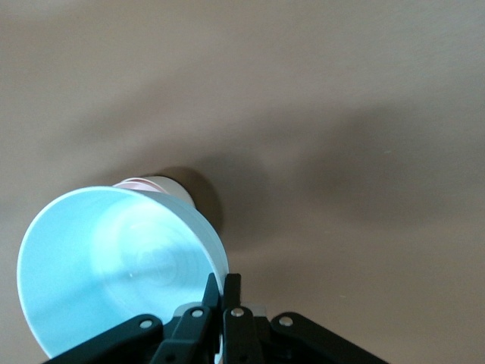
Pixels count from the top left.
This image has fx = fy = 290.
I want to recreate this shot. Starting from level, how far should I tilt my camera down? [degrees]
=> 62
